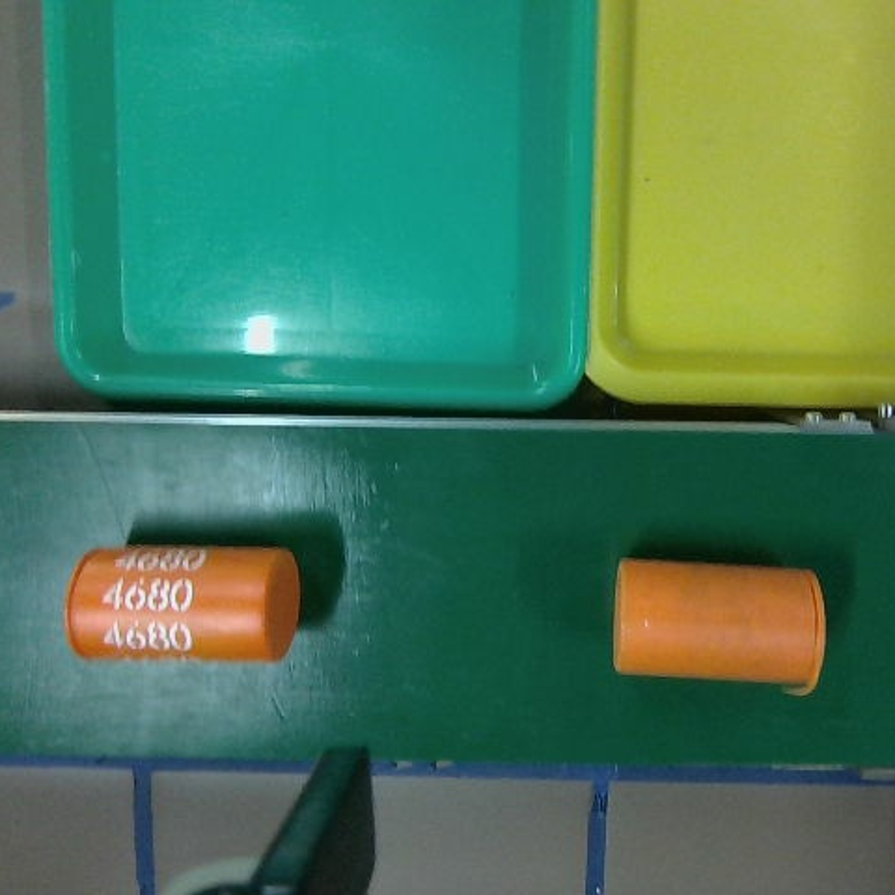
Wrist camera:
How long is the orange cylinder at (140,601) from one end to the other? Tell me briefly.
3.7 inches end to end.

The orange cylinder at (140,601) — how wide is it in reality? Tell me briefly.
Looks like 1.8 inches.

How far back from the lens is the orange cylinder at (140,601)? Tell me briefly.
14.0 inches.

